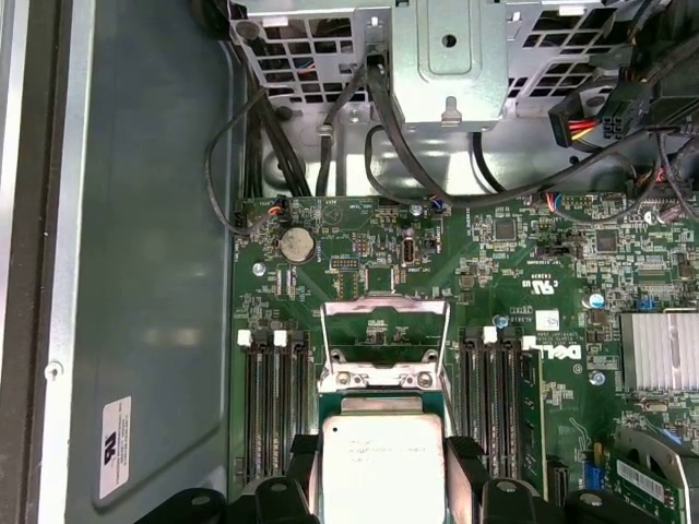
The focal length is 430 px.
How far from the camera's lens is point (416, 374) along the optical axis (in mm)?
242

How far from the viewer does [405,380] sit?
0.796 feet

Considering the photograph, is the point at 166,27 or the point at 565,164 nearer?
the point at 166,27

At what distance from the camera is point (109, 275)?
0.442 feet

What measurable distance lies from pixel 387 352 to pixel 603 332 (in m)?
0.123

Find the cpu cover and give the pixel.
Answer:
(384,304)

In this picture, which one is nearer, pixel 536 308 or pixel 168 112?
pixel 168 112

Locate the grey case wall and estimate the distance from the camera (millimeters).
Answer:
(154,274), 170 millimeters

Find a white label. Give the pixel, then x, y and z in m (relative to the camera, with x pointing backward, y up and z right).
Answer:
(115,445), at (-0.146, -0.061, -0.080)

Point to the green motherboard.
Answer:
(524, 274)

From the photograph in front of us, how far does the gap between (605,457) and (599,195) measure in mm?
146

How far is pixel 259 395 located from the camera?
0.827 feet

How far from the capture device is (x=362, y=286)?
0.256 m

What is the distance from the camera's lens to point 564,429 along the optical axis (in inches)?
9.50

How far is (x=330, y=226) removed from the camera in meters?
0.261

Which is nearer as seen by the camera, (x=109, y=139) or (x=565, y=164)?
(x=109, y=139)

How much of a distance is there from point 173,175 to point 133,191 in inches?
1.48

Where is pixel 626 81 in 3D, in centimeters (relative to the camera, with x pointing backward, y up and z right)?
(-17.5, 7.7, 11.4)

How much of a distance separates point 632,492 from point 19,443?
0.242 m

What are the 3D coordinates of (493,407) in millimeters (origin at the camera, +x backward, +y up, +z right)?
(-242, -79, 81)

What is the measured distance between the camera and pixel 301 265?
260mm
